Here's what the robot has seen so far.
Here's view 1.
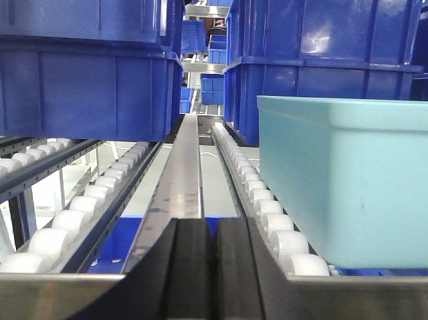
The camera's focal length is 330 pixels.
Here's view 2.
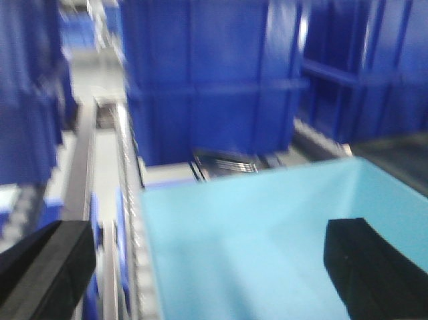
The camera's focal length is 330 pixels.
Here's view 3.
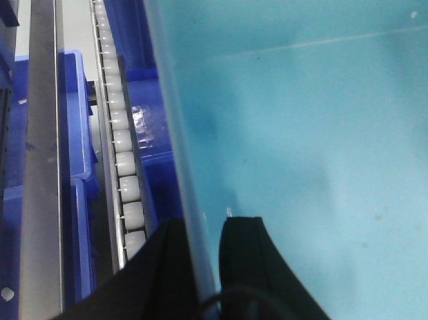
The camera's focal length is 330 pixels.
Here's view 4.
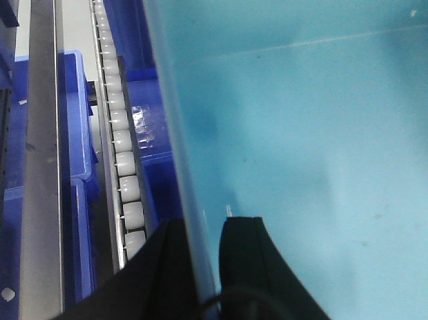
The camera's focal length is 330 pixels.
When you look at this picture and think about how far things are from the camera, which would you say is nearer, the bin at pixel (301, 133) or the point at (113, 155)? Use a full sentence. Of the point at (113, 155) and the bin at pixel (301, 133), the one nearer the lens is the bin at pixel (301, 133).
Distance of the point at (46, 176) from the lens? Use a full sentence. The z-distance from the camera to the point at (46, 176) is 35.8 cm.
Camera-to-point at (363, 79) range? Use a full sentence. Looking through the camera, the point at (363, 79) is about 21.5 cm away.
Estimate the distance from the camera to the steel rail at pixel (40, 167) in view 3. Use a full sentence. The distance from the camera to the steel rail at pixel (40, 167) in view 3 is 36.1 cm.
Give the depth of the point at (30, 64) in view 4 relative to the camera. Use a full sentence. The depth of the point at (30, 64) in view 4 is 45.4 cm.
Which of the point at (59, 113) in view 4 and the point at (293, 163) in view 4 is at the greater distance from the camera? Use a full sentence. Of the point at (59, 113) in view 4 and the point at (293, 163) in view 4, the camera is farther from the point at (59, 113) in view 4.
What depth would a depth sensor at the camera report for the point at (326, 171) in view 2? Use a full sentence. The photo places the point at (326, 171) in view 2 at a depth of 44.7 cm.
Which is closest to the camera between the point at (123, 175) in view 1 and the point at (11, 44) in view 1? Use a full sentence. Of the point at (123, 175) in view 1 and the point at (11, 44) in view 1, the one in front from the camera's view is the point at (123, 175) in view 1.
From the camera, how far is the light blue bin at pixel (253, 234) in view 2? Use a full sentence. The range from the camera to the light blue bin at pixel (253, 234) in view 2 is 46.5 cm.
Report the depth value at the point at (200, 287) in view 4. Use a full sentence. The photo places the point at (200, 287) in view 4 at a depth of 7.8 cm.
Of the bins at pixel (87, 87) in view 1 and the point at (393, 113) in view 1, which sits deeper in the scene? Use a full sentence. Between the point at (393, 113) in view 1 and the bins at pixel (87, 87) in view 1, the one that lies farther from the camera is the bins at pixel (87, 87) in view 1.
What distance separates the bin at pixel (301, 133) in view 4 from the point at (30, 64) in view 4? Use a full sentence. In the real scene, the bin at pixel (301, 133) in view 4 and the point at (30, 64) in view 4 are separated by 39.9 cm, point to point.
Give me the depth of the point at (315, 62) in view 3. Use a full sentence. The depth at the point at (315, 62) in view 3 is 21.9 cm.
